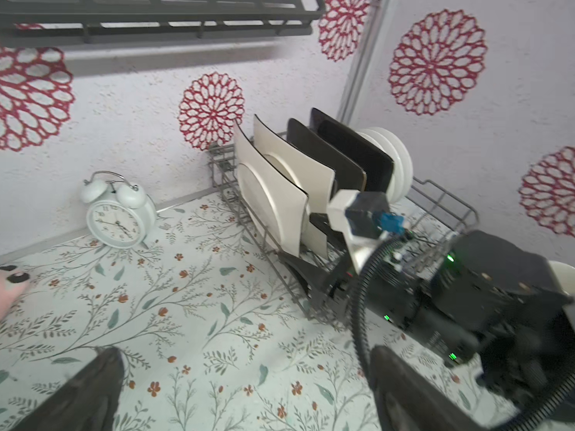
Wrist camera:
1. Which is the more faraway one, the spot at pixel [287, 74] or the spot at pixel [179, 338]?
The spot at pixel [287, 74].
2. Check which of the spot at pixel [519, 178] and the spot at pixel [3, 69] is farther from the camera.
The spot at pixel [519, 178].
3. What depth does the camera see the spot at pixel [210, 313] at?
42.1 centimeters.
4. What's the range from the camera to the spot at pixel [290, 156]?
41.0 centimeters.
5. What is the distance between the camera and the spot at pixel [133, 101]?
45.0 centimeters.
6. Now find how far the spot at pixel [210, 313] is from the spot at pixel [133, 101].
39.2 centimeters.
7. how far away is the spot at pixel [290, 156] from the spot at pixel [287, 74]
35.1 centimeters.
